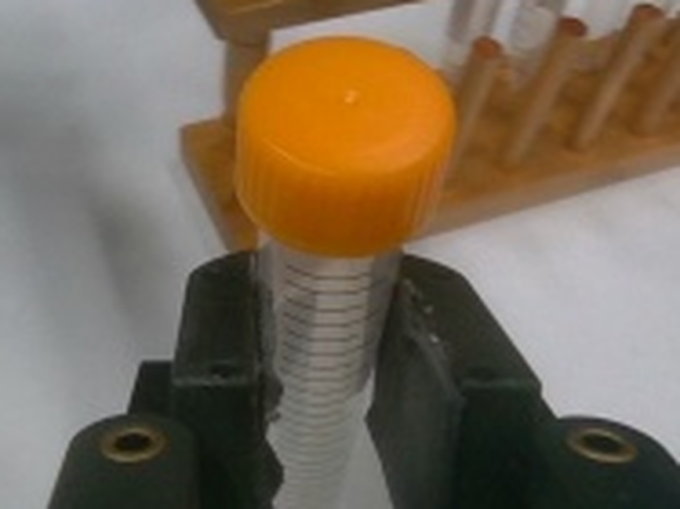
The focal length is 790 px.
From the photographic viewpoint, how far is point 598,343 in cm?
26.9

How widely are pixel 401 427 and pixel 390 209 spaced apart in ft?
0.113

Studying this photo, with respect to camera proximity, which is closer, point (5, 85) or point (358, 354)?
point (358, 354)

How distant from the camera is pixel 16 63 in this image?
31.9 cm

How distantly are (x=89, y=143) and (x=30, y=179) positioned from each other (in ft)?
0.091

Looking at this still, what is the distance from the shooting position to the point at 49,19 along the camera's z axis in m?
0.341

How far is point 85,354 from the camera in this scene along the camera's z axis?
0.772 ft

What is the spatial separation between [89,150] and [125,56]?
0.196ft

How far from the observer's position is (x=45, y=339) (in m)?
0.236

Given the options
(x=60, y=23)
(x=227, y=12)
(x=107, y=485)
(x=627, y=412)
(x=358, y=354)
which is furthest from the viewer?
(x=60, y=23)

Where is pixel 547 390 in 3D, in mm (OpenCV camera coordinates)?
(63, 43, 253)

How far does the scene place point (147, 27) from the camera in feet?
1.138

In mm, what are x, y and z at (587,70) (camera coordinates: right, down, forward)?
(99, -75, 340)

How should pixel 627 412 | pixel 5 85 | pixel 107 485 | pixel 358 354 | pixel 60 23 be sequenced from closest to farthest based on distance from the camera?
1. pixel 107 485
2. pixel 358 354
3. pixel 627 412
4. pixel 5 85
5. pixel 60 23

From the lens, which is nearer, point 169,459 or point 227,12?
point 169,459

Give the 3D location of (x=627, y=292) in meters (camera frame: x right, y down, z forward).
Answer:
(0.097, 0.013, 0.285)

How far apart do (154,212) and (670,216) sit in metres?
0.192

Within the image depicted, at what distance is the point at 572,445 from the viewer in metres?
0.071

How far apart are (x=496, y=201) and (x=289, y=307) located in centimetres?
21.8

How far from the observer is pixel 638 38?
26.7 cm

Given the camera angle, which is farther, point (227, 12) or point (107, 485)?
point (227, 12)

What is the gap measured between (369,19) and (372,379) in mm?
298

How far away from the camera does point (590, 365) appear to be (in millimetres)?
262
